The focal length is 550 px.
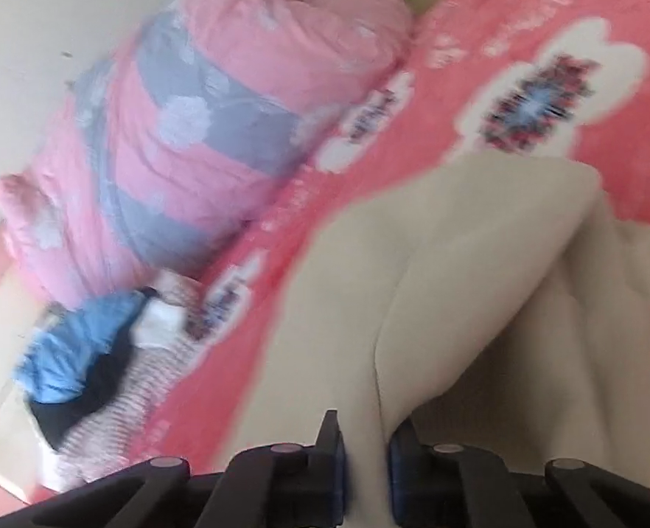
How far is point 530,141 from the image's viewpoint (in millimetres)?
425

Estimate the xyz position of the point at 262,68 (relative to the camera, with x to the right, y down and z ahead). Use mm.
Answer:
(-121, -371, 1003)

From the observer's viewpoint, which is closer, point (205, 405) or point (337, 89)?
point (205, 405)

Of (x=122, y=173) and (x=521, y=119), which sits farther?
(x=122, y=173)

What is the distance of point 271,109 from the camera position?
1.024 m

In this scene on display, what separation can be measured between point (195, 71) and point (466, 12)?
1.739 ft

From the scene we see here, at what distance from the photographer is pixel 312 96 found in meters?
1.026

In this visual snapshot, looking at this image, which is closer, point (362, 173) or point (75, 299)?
point (362, 173)

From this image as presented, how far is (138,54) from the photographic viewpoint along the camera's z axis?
110.5 cm

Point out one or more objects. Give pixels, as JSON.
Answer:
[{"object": "beige garment", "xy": [470, 282]}]

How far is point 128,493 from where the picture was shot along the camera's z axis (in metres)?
0.076

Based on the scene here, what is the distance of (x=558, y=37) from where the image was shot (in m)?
0.510

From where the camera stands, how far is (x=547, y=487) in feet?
0.256

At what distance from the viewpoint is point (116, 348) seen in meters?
0.906

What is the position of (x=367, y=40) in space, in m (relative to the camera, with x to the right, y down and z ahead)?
(0.079, -0.447, 1.037)

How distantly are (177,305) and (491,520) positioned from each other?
92.5 centimetres

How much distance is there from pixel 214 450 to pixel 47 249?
813 millimetres

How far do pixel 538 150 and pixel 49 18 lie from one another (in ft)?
6.778
